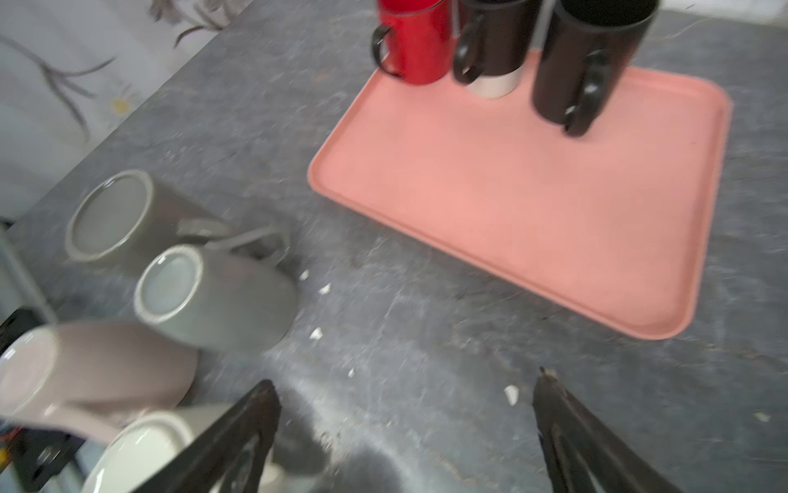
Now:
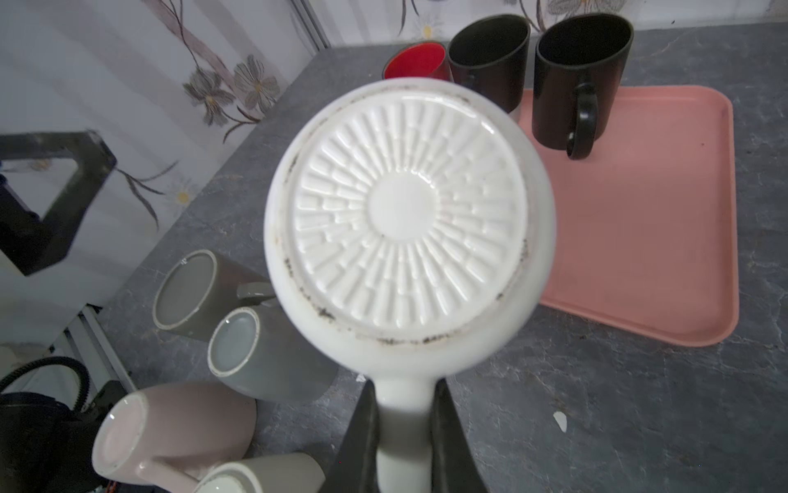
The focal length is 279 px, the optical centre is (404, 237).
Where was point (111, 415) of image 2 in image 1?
[9, 353]
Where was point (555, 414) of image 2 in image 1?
[507, 388]
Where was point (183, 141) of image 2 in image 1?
[120, 34]
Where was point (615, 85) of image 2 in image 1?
[625, 63]
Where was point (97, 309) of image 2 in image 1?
[8, 224]
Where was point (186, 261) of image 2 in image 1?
[111, 182]
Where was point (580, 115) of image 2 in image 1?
[586, 87]
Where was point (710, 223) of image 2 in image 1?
[684, 223]
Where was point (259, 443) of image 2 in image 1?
[200, 390]
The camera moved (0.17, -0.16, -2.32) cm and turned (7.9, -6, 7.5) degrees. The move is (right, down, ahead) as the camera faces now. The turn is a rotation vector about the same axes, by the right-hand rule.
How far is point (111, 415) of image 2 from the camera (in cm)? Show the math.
Match in image 1: (9, 353)
Lens distortion: small, but non-square pixels can throw off triangulation
Estimated depth ~ 23.6 cm
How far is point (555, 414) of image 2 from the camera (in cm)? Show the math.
Match in image 1: (507, 388)
Lens distortion: small, but non-square pixels can throw off triangulation
Estimated depth ~ 22.0 cm
